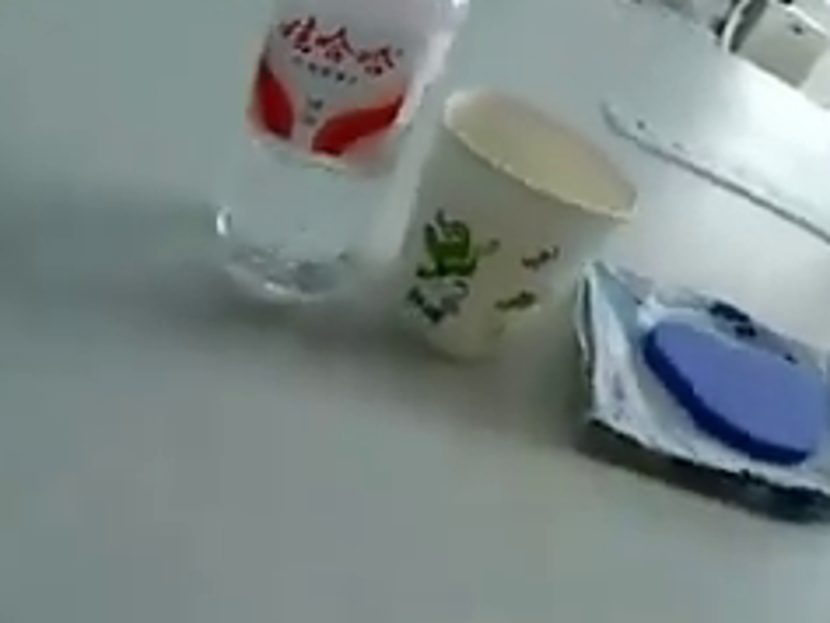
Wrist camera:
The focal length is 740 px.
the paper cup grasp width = 0.065 metres.
